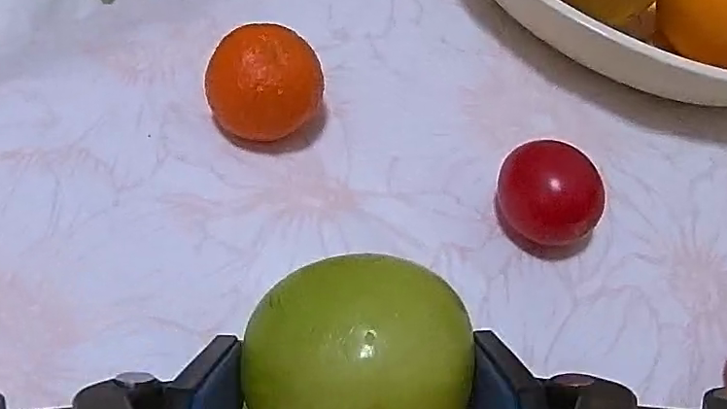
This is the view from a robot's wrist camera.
Would you need to add to the tomato at pixel (549,191)'s x-coordinate to reach the centre's x?
no

Suppose the camera were aimed squarely at the tangerine at pixel (265,82). Which way, right or left, should it pan to center the tomato at pixel (549,191)?
right

Compared with the green apple, does the tangerine at pixel (265,82) need the focus ring turned more toward minimum focus?
no

